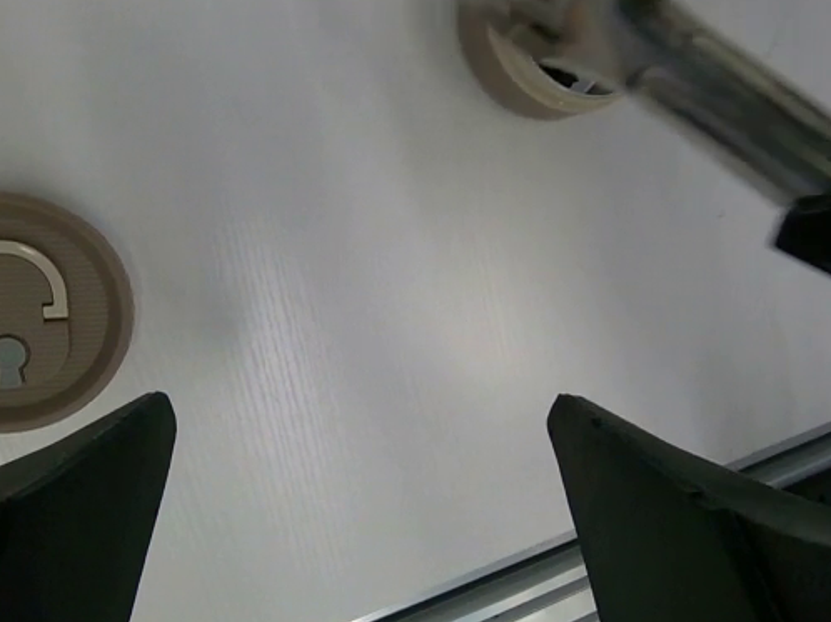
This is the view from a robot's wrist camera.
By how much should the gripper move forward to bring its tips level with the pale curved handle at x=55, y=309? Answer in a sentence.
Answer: Projected onto the approach axis, the distance from the fingertips to the pale curved handle at x=55, y=309 comes to 128 mm.
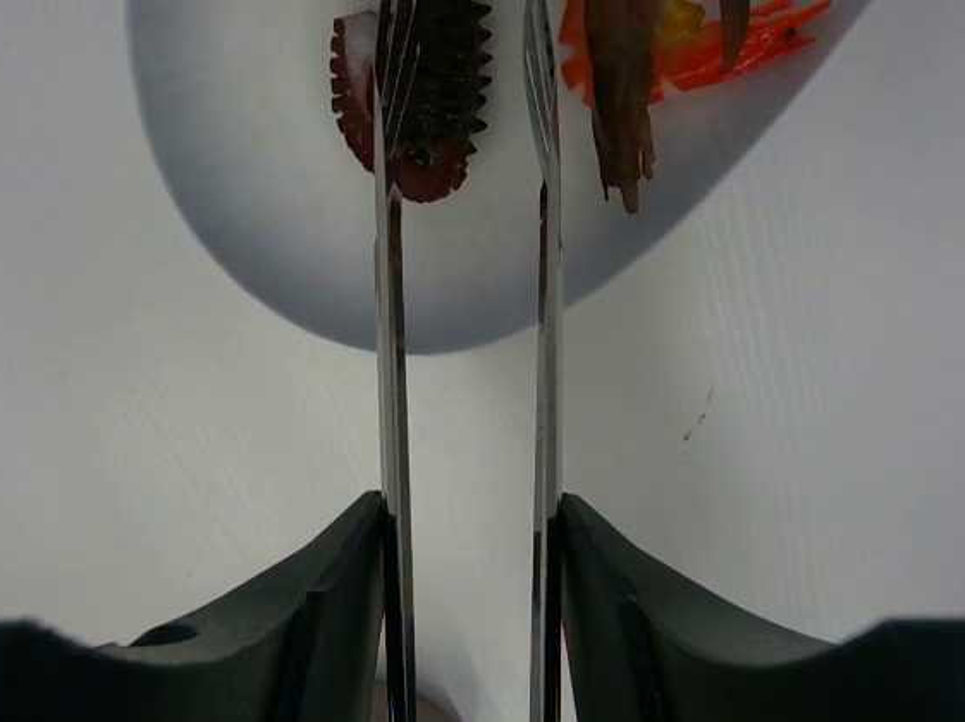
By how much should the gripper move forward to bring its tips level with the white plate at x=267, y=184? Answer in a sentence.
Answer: Projected onto the approach axis, the distance from the fingertips to the white plate at x=267, y=184 comes to 131 mm.
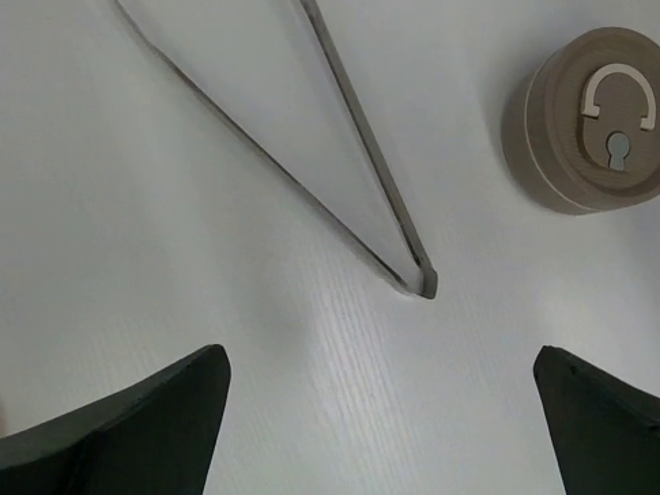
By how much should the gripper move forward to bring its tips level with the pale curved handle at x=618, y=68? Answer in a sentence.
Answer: Projected onto the approach axis, the distance from the fingertips to the pale curved handle at x=618, y=68 comes to 249 mm.
